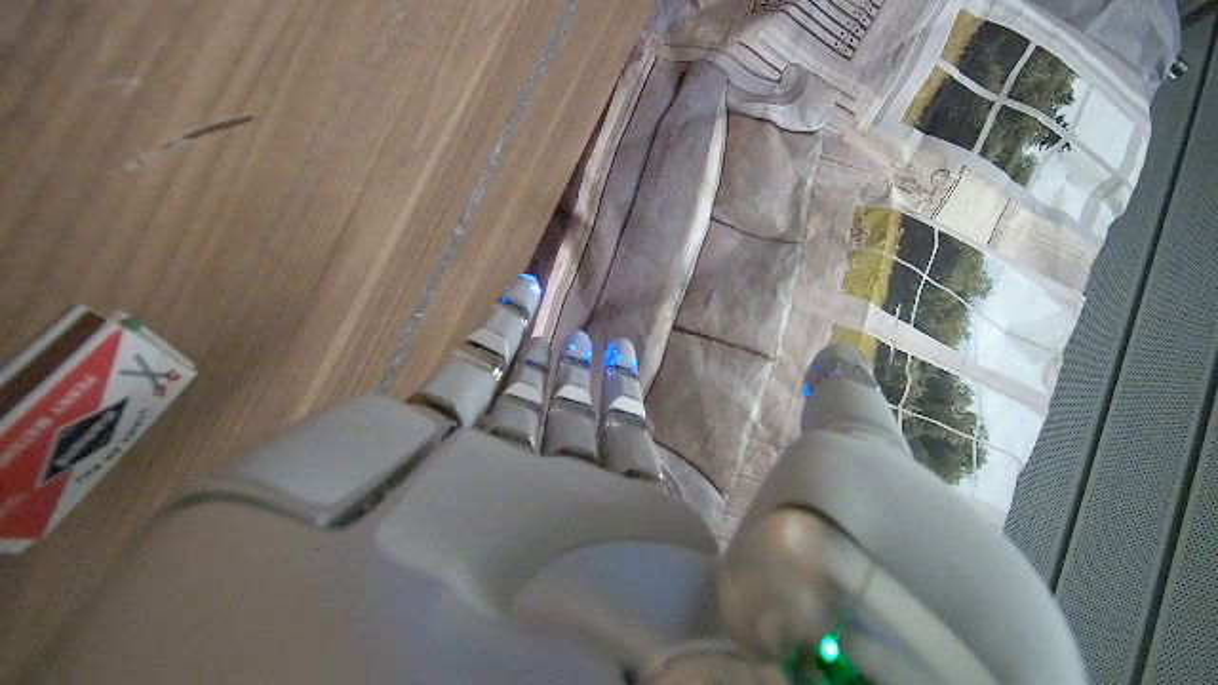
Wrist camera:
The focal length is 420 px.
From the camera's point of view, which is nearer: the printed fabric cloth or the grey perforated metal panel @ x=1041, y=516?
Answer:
The printed fabric cloth
